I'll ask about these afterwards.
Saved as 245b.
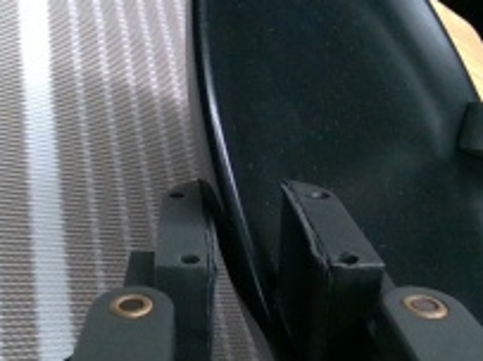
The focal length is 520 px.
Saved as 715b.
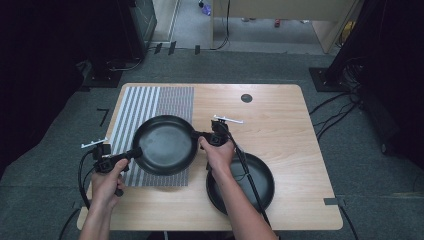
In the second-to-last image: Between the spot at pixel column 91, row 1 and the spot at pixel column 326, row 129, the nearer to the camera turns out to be the spot at pixel column 326, row 129.
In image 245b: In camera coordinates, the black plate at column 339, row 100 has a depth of 20.0 cm.
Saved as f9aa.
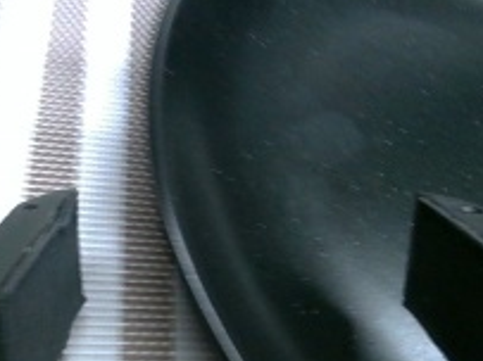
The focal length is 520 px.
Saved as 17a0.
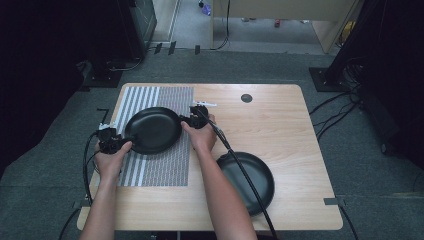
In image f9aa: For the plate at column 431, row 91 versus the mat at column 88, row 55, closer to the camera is the mat.
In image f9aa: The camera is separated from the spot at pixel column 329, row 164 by 14.4 cm.
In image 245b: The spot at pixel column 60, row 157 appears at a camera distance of 18.0 cm.
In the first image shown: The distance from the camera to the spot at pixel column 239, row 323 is 20.4 cm.
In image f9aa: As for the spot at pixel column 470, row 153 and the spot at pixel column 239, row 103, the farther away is the spot at pixel column 470, row 153.
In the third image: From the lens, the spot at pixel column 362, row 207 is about 13.7 cm away.
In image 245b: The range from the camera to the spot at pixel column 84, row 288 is 16.5 cm.
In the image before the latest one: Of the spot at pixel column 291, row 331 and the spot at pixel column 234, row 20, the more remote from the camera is the spot at pixel column 234, row 20.
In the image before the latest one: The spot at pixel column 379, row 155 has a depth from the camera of 15.1 cm.
